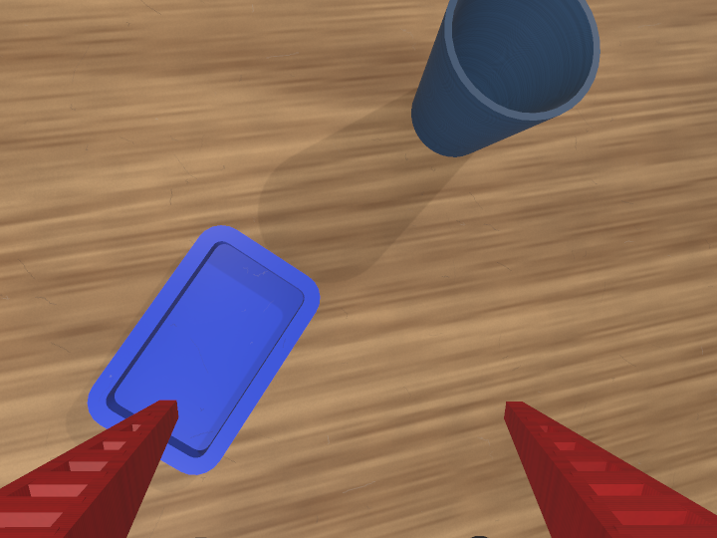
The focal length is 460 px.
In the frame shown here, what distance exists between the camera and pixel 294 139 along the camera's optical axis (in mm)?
242

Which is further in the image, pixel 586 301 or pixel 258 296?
pixel 586 301

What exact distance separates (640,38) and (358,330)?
248 millimetres

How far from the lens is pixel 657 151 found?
0.281m

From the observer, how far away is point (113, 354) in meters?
0.220

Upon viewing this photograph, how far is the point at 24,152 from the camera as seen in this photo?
0.219m

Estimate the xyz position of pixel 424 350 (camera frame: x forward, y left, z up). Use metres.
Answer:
(0.246, -0.035, -0.043)

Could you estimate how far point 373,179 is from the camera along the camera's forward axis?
0.814 feet

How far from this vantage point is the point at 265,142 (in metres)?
0.240

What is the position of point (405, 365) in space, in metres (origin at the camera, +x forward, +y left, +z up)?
(0.244, -0.025, -0.050)

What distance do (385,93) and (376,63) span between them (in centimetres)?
1.7

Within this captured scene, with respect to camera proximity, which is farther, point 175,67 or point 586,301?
point 586,301

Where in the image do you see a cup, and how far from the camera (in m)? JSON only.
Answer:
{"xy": [505, 68], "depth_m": 0.235}

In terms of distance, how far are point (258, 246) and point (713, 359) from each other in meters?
0.273

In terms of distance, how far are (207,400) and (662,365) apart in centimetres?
25.4

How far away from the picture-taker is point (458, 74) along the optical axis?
0.578ft

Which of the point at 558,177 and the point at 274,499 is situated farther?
the point at 558,177

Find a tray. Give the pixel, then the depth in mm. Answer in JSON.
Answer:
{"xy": [208, 345], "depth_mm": 225}

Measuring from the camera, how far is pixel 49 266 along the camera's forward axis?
8.57 inches
